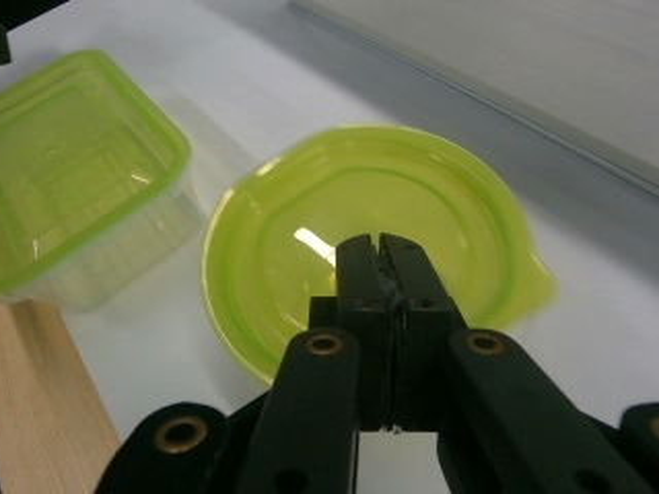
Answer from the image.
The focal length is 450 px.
| the green lid @ (365, 221) depth | 0.181 metres |
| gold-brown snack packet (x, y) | Not visible |
